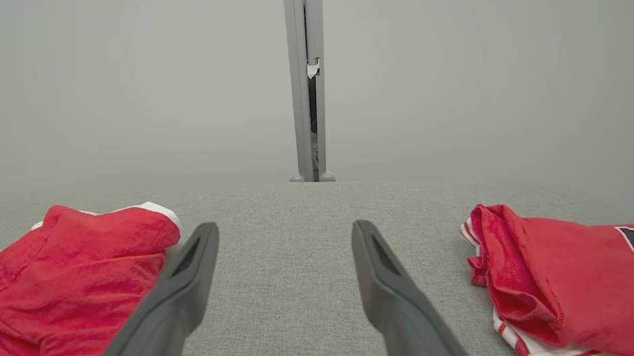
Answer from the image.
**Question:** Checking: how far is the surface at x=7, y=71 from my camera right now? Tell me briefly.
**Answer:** 28.5in from the camera.

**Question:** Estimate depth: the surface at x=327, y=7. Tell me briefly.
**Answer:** Close to 26.2in.

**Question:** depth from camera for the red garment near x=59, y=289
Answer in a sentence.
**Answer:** It's about 8.9in away.

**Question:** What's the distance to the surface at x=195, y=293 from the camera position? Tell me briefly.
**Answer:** 3.2in.

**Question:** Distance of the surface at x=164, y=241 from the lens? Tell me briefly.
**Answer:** Depth: 11.7in.

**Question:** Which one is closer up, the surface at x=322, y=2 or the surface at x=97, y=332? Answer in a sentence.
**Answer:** Pretty sure it's the surface at x=97, y=332.

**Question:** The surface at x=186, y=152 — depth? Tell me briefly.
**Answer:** Estimated at 31.5in.

